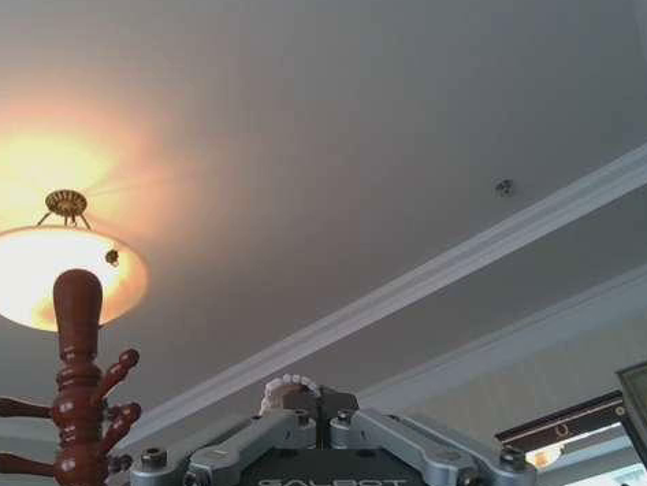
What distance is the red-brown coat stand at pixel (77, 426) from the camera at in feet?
2.6 feet.
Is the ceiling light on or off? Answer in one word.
On
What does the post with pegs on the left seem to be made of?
It seems to be made of polished wood.
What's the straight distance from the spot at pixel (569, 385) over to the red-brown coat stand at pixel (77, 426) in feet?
10.3 feet.
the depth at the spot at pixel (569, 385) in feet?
10.7 feet.
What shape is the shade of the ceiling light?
A round, shallow bowl
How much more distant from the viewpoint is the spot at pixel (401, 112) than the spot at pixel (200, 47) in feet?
1.3 feet.
